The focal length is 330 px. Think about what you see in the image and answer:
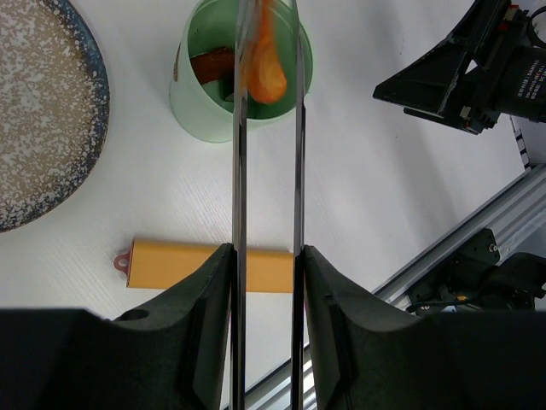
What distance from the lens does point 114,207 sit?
0.367m

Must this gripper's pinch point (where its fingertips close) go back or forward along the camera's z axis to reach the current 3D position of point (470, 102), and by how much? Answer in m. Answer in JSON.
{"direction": "forward", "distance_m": 0.147}

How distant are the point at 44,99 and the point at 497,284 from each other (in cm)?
59.1

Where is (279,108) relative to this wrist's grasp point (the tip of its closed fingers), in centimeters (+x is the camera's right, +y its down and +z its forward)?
(0.6, -10.6, 14.2)

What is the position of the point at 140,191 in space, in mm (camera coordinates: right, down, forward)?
(-152, -19, 376)

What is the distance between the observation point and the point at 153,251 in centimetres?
36.3

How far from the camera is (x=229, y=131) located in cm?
33.6

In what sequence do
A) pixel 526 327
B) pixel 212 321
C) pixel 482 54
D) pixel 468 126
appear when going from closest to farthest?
pixel 526 327 → pixel 212 321 → pixel 482 54 → pixel 468 126

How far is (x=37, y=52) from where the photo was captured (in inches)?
12.73

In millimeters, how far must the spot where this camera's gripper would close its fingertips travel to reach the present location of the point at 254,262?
261

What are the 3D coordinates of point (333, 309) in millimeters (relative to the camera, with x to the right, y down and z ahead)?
(14, 25, 80)

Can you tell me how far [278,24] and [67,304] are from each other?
35.7 centimetres

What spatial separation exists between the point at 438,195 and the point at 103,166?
19.20 inches

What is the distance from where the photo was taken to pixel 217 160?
0.404 m

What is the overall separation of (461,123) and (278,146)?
208mm

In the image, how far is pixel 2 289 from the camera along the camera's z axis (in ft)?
1.102

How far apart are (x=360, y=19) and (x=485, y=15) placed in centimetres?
23.0

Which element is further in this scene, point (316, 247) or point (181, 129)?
point (316, 247)

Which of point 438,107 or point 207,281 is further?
point 438,107

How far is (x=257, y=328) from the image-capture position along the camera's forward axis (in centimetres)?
44.3

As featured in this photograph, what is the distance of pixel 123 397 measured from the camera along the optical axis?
0.045 meters

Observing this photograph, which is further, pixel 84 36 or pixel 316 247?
pixel 316 247

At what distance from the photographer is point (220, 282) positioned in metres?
0.104

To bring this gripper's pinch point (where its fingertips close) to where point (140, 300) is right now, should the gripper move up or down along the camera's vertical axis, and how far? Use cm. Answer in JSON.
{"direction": "down", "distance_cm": 8.8}

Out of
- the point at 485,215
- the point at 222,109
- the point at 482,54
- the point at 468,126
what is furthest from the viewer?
the point at 485,215

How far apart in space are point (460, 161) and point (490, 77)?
29.9cm

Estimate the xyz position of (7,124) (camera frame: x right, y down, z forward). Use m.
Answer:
(-0.260, -0.082, 0.320)
